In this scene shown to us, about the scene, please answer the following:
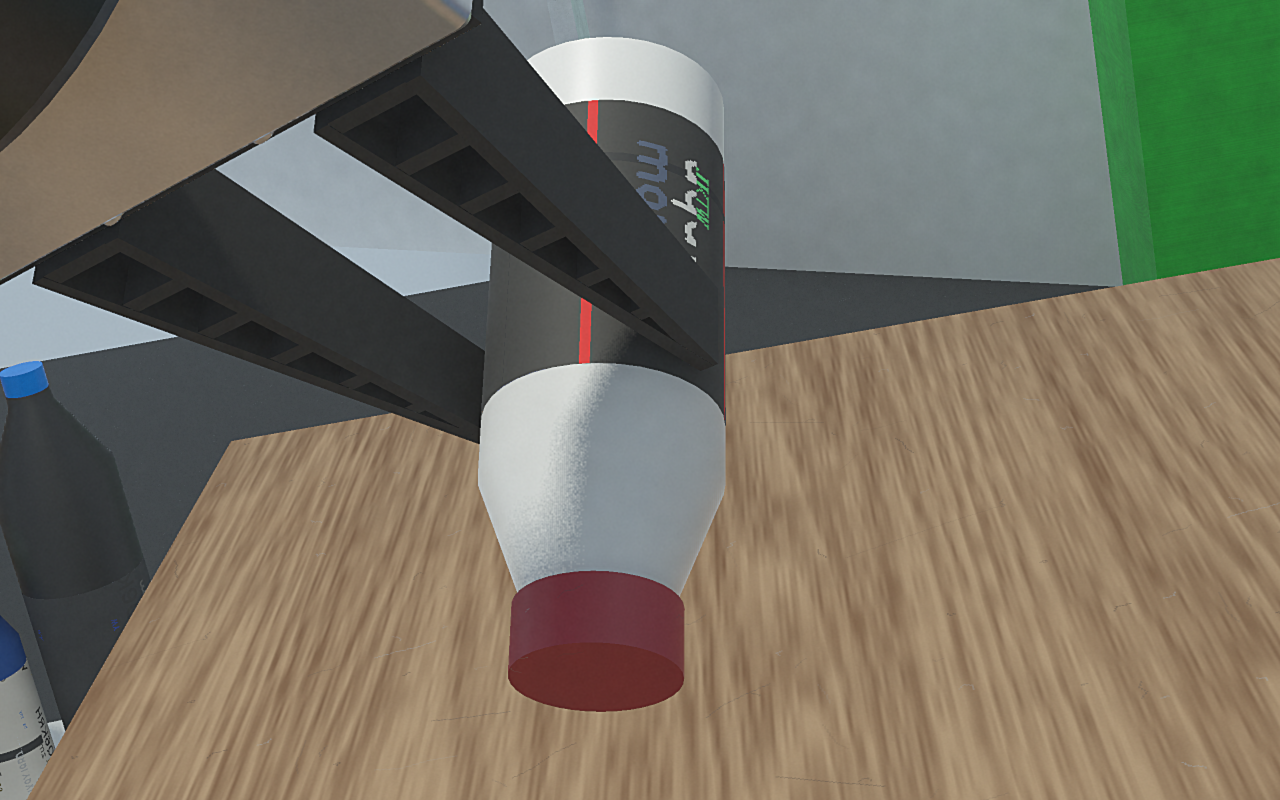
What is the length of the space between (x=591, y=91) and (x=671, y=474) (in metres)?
0.079

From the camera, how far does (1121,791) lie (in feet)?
2.176

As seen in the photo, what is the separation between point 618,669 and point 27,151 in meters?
0.128

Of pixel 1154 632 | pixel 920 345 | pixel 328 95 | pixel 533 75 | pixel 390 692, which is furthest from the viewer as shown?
pixel 920 345

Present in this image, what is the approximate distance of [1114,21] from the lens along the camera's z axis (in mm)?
3026

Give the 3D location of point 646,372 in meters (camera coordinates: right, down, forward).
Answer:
(0.001, -0.005, 0.371)

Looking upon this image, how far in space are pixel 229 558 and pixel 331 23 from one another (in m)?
0.734

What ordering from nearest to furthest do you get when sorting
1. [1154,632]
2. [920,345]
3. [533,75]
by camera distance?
[533,75], [1154,632], [920,345]

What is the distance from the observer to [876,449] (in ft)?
3.177

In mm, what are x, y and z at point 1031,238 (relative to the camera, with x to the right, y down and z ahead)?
(705, -291, 3862)

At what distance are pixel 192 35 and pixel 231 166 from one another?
516.1 centimetres

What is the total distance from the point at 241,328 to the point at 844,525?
0.550 meters

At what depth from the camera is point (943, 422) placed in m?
0.984

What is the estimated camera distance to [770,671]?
78.4cm

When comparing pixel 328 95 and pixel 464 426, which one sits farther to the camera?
pixel 464 426

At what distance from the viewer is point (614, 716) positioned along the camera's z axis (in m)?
0.774

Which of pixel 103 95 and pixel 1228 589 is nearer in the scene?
pixel 103 95

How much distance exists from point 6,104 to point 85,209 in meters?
0.050

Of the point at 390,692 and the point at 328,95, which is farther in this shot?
the point at 390,692

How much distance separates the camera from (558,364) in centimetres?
37.1

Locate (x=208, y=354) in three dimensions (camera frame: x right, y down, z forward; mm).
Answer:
(-905, -95, 4497)

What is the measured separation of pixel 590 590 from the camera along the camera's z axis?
1.168ft

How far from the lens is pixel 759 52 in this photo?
410.9 cm
